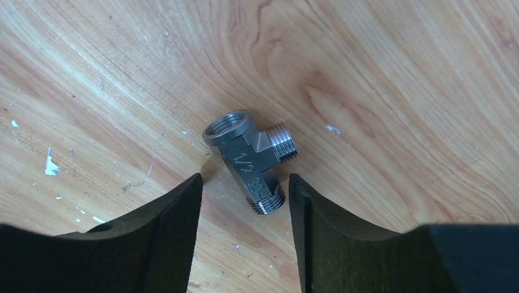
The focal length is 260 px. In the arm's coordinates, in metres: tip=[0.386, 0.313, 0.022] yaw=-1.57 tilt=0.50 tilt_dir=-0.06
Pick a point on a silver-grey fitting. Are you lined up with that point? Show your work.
Silver-grey fitting: pixel (253, 149)
Going straight down, the gripper lands at: (246, 179)
Gap right in the image ≈ 0.003 m
Gap up in the image ≈ 0.026 m
Image right, in the arm's axes = (cos(yaw), sin(yaw)) = (cos(-1.57), sin(-1.57)) = (0.001, -1.000)
Image up, in the arm's axes = (-sin(yaw), cos(yaw)) = (1.000, 0.001)
Move = gap right · image right + gap up · image up = 0.003 · (0.001, -1.000) + 0.026 · (1.000, 0.001) = (0.026, -0.003) m
Target = tip + move = (0.386, 0.313) + (0.026, -0.003) = (0.412, 0.310) m
Length of the move = √(0.026² + (-0.003)²) = 0.026 m
Lined up (within 0.02 m)? 0.026 ≥ 0.02, so no
